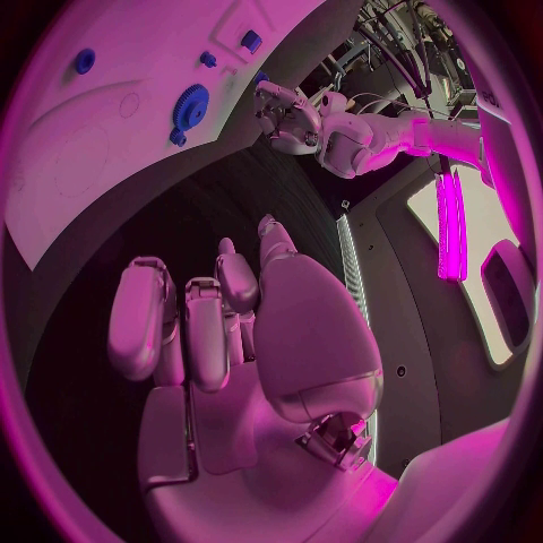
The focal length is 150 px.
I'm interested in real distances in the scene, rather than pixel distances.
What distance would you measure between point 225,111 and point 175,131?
5.45 inches

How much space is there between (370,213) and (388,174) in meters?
0.86

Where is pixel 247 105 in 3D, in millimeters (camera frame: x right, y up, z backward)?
(-53, 343, -302)

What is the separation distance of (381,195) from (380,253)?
1171 millimetres

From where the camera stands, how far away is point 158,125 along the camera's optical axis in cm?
13.1

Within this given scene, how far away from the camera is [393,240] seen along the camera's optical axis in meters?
1.74

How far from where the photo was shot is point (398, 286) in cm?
141.7

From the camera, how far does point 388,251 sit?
1.73m

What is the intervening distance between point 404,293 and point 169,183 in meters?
2.11

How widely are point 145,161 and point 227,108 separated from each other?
0.19 metres

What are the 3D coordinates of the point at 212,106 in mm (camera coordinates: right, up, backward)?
(-98, 233, -198)

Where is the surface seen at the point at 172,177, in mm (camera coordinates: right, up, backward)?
(-207, 165, -269)

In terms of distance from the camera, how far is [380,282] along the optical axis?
1.65 meters

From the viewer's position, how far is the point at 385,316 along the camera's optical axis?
4.657ft

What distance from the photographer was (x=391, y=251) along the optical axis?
1687 mm

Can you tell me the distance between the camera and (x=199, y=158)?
0.33 m

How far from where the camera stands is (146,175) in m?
0.18
